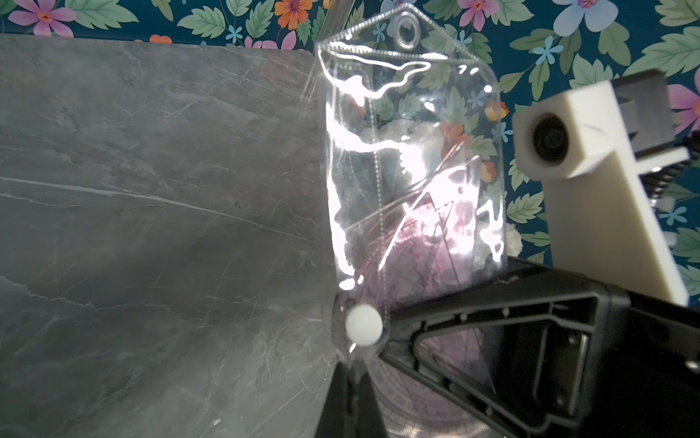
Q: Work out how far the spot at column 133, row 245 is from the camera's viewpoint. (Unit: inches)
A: 11.0
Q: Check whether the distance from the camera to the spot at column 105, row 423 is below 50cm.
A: yes
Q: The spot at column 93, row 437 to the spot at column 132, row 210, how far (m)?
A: 0.185
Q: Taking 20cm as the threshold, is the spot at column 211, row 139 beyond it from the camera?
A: yes
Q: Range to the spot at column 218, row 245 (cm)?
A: 31.7
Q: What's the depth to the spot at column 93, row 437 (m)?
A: 0.205
